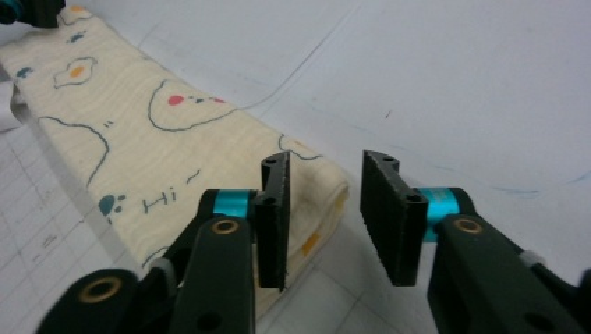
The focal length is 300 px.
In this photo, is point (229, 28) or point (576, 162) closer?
point (576, 162)

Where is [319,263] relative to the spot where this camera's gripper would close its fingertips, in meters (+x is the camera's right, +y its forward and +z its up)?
(0.001, 0.002, -0.030)

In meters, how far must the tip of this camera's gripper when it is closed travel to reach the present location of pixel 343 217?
0.019

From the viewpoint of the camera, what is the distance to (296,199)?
0.096m

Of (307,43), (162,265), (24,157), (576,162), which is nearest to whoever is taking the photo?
(162,265)

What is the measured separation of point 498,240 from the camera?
6.1cm

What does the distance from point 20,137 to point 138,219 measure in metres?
0.180

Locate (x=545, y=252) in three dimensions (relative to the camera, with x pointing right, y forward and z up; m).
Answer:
(0.079, 0.095, -0.027)

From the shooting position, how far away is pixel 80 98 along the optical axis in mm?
178

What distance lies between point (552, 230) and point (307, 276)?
8.3 centimetres

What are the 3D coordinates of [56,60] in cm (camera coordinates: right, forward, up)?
(-16.5, 20.8, 7.4)

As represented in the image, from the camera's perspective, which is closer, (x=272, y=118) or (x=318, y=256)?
(x=318, y=256)

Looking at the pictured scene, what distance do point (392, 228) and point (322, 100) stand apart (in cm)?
9.1

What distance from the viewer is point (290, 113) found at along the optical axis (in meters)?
0.154

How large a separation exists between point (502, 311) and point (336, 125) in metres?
0.106

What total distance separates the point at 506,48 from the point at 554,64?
0.020 meters

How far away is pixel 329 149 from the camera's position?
0.137m

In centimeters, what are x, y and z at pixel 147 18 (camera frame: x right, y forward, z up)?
(-12.3, 25.1, 12.3)

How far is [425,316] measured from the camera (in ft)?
0.316

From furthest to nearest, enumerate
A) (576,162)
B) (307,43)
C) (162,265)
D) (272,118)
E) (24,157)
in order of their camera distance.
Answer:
(24,157) > (307,43) > (272,118) > (576,162) > (162,265)

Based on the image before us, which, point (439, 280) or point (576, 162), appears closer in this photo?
point (439, 280)

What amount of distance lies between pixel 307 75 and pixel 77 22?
205 mm

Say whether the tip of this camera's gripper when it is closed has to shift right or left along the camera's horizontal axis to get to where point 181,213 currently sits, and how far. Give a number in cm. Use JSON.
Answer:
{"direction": "left", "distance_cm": 5.2}

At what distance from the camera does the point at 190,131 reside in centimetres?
14.0

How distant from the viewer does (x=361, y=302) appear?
10.4 centimetres

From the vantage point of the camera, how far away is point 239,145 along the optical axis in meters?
0.126

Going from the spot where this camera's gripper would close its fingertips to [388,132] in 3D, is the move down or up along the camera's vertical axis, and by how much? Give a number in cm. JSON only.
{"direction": "up", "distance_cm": 2.1}
